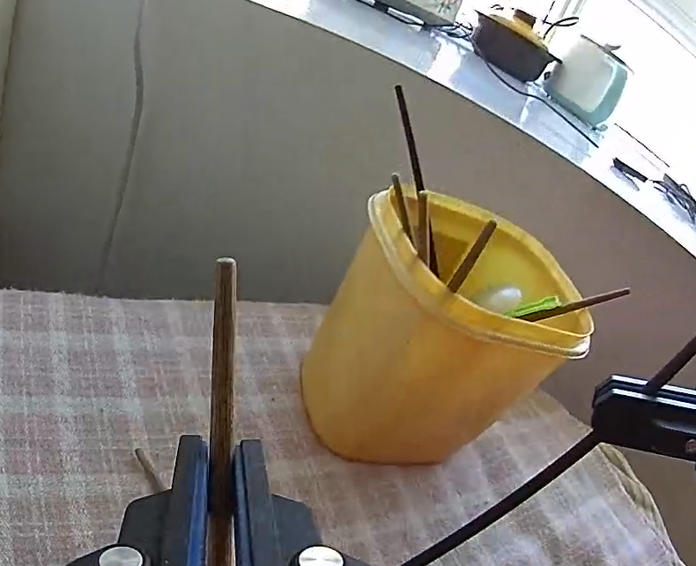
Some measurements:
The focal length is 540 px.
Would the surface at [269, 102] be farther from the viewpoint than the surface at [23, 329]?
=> yes
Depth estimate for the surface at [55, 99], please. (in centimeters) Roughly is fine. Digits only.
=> 47
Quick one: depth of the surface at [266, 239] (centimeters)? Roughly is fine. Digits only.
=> 55
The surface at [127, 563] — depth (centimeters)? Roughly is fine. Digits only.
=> 7
